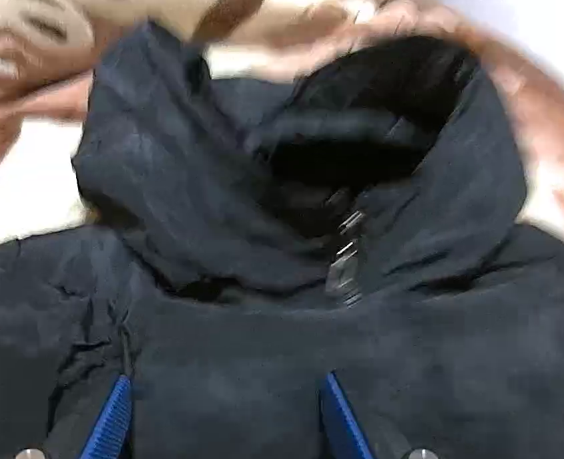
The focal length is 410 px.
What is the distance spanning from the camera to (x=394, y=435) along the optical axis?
8.3 centimetres

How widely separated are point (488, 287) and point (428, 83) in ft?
0.513

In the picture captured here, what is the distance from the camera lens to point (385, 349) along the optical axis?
6.15 inches

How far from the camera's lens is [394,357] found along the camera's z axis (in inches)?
6.05

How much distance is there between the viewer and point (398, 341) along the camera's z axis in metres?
0.161

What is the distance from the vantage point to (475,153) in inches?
9.73

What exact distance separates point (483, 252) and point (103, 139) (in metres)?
0.234

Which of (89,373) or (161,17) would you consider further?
(161,17)

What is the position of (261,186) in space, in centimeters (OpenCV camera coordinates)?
(-1.1, -2.3, 21.3)

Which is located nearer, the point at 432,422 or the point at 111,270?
the point at 432,422

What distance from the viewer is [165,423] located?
4.59 inches

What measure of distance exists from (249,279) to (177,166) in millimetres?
72

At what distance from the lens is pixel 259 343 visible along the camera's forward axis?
149 millimetres

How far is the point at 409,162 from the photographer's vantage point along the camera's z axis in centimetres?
23.1

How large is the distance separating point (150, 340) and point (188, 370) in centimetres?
2.2

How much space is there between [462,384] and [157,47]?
0.863 ft

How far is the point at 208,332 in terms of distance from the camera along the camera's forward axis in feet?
0.496

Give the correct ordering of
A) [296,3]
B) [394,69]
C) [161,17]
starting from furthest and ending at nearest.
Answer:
[296,3], [161,17], [394,69]

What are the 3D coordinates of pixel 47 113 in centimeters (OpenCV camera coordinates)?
(-22.3, -11.9, 34.1)

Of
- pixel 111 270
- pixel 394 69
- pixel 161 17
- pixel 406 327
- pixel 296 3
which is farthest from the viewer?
pixel 296 3

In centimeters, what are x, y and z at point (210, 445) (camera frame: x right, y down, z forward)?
(-2.1, 6.7, 11.3)

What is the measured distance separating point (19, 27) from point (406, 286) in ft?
1.423

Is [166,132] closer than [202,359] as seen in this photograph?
No
